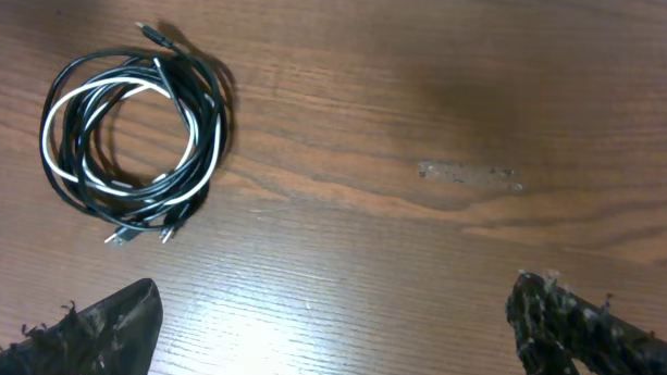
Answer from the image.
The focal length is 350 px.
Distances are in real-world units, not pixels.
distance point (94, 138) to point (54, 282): 0.13 m
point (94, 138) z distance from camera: 0.30 m
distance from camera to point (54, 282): 0.29 m
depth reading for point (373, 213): 0.28 m
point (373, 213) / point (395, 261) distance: 0.04 m
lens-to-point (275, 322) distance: 0.28 m
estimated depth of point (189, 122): 0.29 m
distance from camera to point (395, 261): 0.28 m
